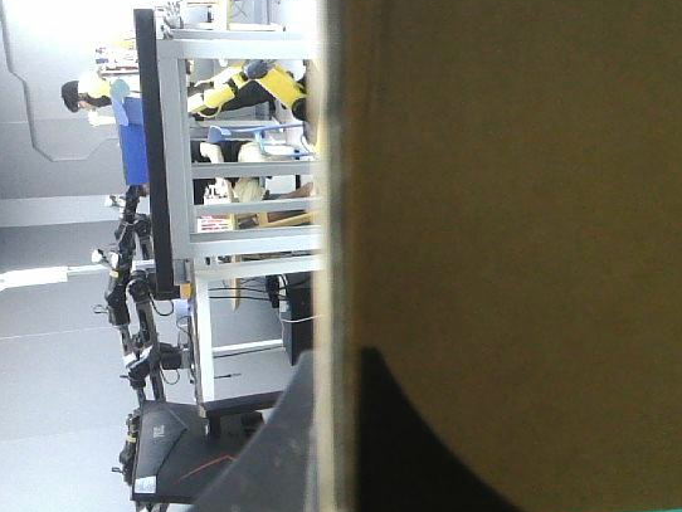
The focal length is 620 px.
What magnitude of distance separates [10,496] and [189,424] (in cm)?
119.7

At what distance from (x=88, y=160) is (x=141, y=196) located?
321.8 centimetres

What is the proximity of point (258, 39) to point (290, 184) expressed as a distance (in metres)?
1.84

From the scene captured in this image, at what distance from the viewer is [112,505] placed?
250.9cm

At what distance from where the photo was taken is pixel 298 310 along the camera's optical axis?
95.80 inches

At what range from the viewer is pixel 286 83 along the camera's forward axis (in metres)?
2.72

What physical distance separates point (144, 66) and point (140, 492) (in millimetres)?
1100

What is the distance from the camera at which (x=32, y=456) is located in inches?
108.15

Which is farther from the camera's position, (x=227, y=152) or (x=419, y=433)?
(x=227, y=152)

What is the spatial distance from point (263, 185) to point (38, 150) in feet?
8.19

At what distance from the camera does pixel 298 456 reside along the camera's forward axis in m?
0.08

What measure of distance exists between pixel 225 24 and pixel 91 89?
1.00m

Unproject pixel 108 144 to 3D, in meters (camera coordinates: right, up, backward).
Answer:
(-1.903, 0.921, -5.078)

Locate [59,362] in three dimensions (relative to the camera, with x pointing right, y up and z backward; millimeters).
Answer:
(-1495, -568, -3346)

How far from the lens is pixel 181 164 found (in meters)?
1.75

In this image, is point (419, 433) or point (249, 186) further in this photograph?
point (249, 186)

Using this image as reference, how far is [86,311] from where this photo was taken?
3799mm

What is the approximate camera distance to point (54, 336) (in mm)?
3556

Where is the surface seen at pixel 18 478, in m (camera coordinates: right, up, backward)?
(-1.336, -0.922, -2.629)

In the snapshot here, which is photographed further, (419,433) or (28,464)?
(28,464)

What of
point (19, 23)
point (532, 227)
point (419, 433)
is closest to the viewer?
point (419, 433)

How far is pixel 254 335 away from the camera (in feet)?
10.36

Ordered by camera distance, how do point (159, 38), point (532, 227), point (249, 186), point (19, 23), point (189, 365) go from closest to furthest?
point (532, 227) < point (159, 38) < point (189, 365) < point (249, 186) < point (19, 23)
